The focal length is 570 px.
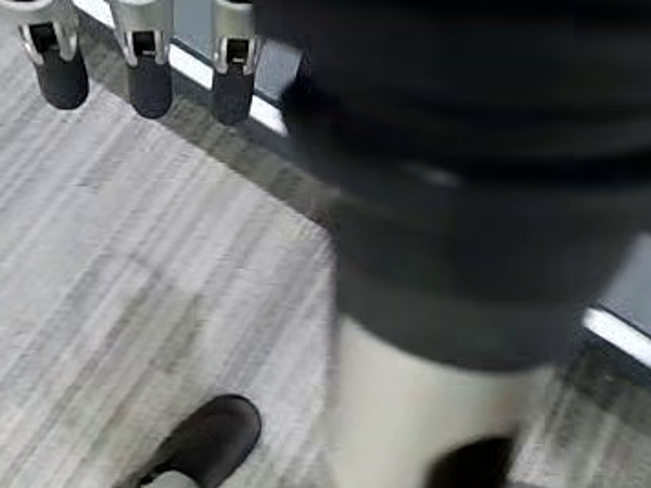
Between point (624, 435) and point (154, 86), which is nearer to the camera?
point (154, 86)

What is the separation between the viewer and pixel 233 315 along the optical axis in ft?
1.95

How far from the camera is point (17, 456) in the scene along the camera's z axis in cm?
51.5

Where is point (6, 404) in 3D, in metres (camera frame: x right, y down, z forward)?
(-0.309, 0.157, 0.522)

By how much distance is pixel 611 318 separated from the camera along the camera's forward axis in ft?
1.70

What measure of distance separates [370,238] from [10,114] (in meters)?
0.65

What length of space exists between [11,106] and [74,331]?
26.9cm

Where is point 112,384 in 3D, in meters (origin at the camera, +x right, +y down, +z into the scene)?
(-0.212, 0.141, 0.550)

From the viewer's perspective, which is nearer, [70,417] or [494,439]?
[494,439]

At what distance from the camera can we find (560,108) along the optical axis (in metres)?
0.06

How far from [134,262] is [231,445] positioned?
0.682 feet

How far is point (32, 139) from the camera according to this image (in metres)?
0.59

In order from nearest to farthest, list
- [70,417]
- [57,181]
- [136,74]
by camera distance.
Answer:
1. [136,74]
2. [70,417]
3. [57,181]

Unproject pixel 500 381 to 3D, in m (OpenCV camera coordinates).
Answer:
(0.021, 0.017, 0.075)

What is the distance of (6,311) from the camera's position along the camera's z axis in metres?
0.54

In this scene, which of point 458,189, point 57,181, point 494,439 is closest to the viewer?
point 458,189

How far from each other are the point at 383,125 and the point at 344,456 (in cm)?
5.5

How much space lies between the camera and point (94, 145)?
606mm

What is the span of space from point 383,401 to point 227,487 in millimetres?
531

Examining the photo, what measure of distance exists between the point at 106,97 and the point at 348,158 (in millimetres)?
636

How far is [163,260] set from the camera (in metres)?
0.59

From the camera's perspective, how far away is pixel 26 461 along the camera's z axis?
0.52 meters

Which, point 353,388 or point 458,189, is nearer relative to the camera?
point 458,189
